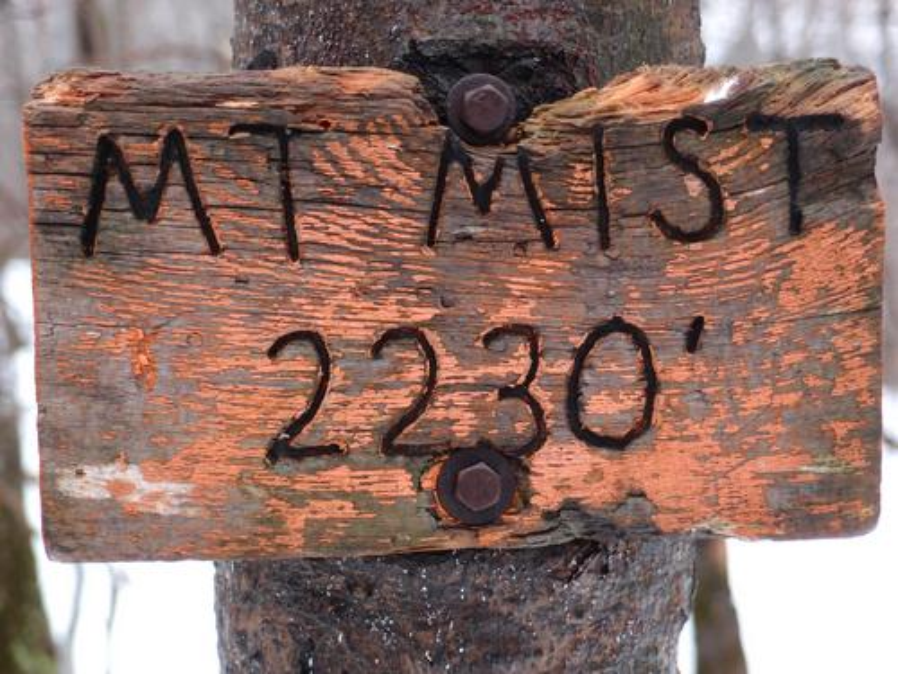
- Estimate depth: the spot at (523, 117). Roughly is fine.
- 656 millimetres
- So how far away from us is the rusty bolt head at (476, 484) in this picture? Roughly is fine.
- 633 millimetres
- I'd like to know the distance between the weathered wood board at (449, 313) and the hexagonal bolt at (482, 108). Roughly is fine.
- 76 millimetres
- Estimate the true distance between the spot at (105, 99) and the rusty bolt head at (476, 484). Roughly is fine.
- 193 millimetres
